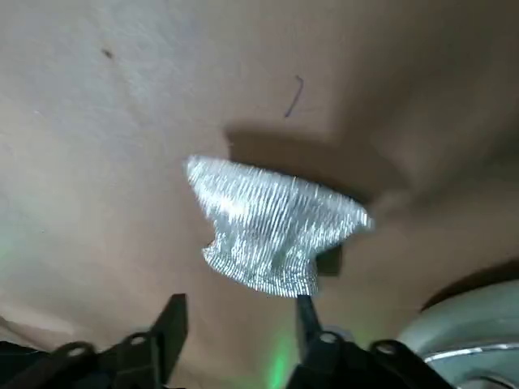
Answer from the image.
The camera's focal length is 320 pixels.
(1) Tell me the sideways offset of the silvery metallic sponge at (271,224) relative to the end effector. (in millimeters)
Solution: right by 14 mm
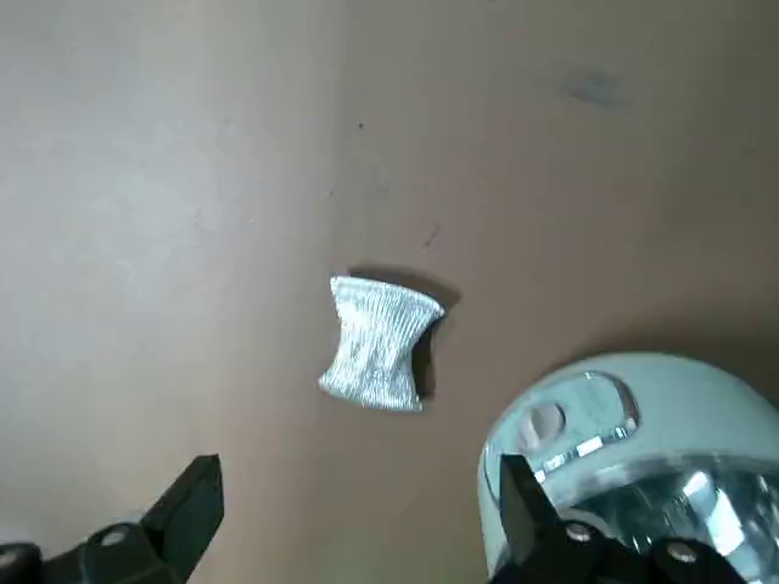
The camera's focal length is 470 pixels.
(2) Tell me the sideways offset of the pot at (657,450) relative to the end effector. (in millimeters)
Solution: right by 163 mm
